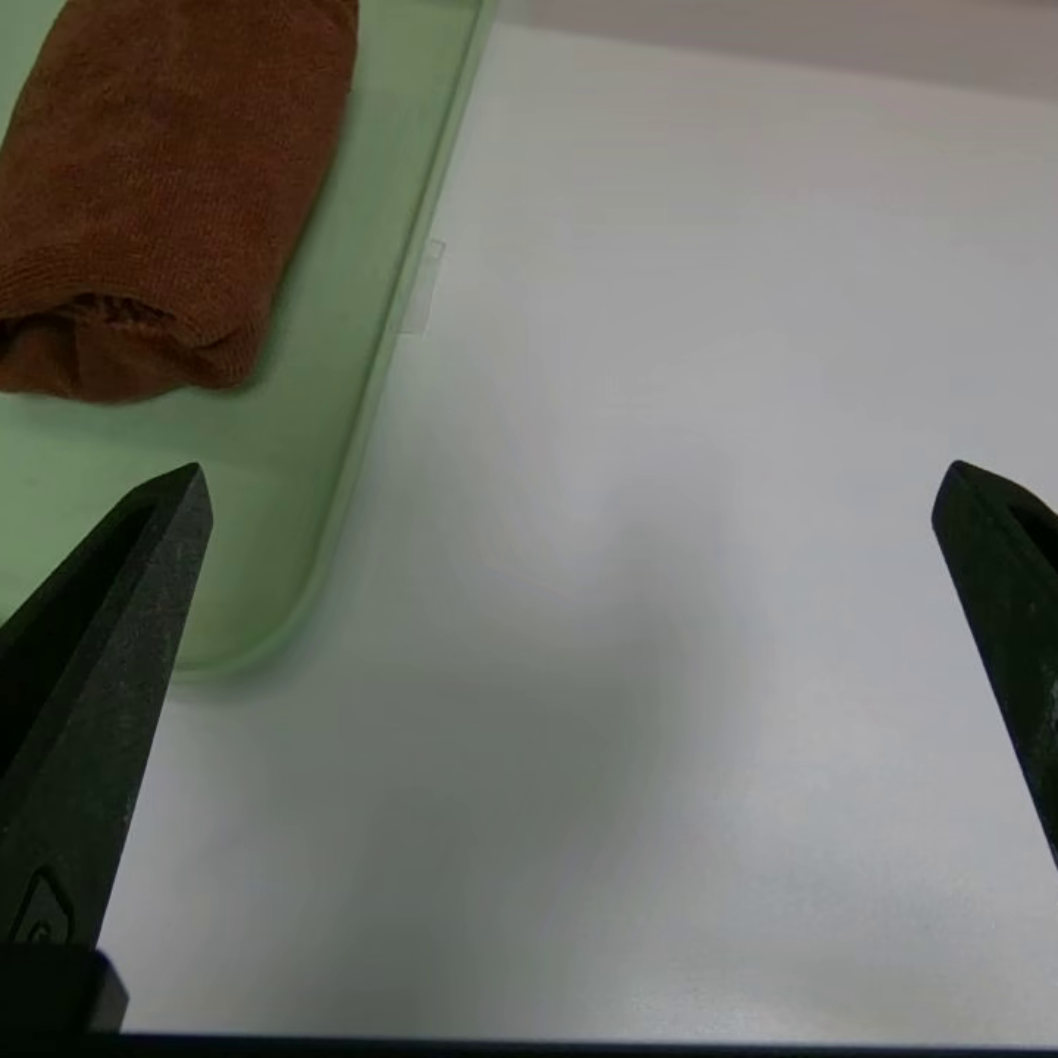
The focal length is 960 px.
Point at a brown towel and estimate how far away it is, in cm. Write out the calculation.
Pixel: (168, 144)
Opposite edges: (6, 137), (299, 235)
Span in the image = sqrt((299 - 6)^2 + (235 - 137)^2) = 309 px
True span ≈ 7.2 cm
Distance from the camera = focal length * true span / span in the image = 960 * 7.2 / 309 = 22.4 cm
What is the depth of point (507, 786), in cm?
22.6
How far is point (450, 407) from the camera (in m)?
0.258
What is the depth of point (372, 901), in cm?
21.9
